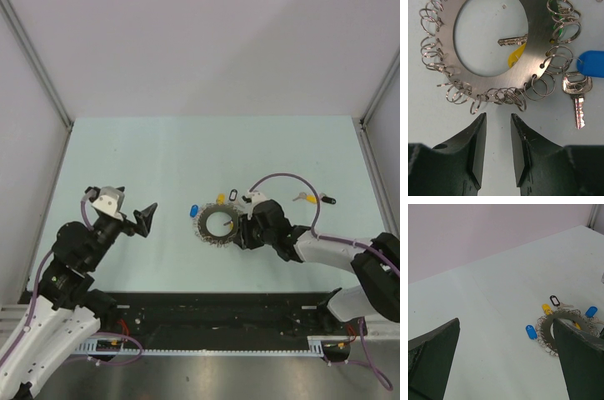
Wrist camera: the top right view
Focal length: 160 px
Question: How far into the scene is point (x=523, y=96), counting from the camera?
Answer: Around 16.4 centimetres

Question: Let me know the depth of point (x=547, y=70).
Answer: Around 15.5 centimetres

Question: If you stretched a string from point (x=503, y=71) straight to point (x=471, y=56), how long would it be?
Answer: Around 4.3 centimetres

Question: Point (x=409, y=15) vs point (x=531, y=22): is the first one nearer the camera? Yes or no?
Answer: No

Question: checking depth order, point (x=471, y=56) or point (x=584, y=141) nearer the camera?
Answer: Point (x=584, y=141)

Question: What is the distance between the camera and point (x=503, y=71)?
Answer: Around 17.1 centimetres

